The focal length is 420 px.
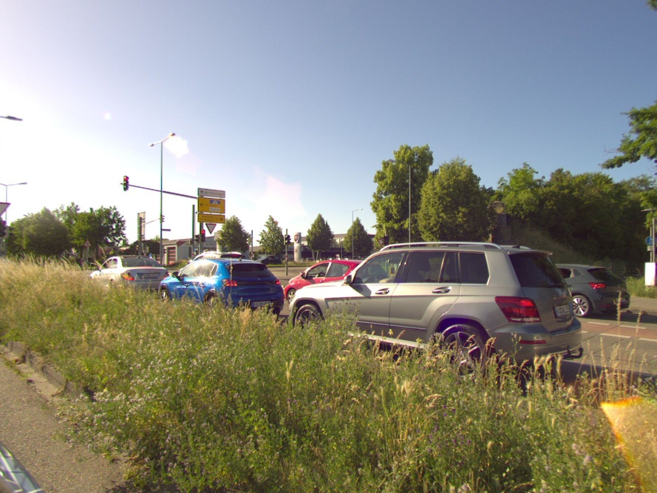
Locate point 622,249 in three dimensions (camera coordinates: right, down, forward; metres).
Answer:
(30.83, 0.34, 43.86)

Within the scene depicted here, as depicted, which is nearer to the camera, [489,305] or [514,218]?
[489,305]

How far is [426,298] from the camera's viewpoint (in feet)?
17.7

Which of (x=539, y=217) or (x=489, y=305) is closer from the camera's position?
(x=489, y=305)

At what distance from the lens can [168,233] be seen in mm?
40514

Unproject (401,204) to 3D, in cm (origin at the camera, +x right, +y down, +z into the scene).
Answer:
(724, -401, 4188)

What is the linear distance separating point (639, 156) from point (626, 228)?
3651 cm

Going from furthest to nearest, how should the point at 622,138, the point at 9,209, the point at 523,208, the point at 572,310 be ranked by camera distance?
1. the point at 523,208
2. the point at 9,209
3. the point at 622,138
4. the point at 572,310

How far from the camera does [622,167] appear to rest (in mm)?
17861

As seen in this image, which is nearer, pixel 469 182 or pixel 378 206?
pixel 469 182

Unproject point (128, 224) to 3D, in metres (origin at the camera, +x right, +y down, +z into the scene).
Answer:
(-35.95, -3.86, 76.35)

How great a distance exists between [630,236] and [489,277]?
2005 inches

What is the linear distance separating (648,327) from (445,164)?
18701 mm

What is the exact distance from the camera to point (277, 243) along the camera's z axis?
7575 cm

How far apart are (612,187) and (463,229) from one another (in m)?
26.8

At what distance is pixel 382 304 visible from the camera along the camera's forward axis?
5756 mm

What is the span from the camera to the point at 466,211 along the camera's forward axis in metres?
25.4

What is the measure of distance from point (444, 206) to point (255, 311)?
62.9 feet

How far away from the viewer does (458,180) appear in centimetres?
2652

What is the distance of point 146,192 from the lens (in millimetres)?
26577

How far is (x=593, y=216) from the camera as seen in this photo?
3939cm

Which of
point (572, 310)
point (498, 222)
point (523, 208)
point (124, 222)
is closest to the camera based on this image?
point (572, 310)

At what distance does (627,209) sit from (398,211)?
808 inches
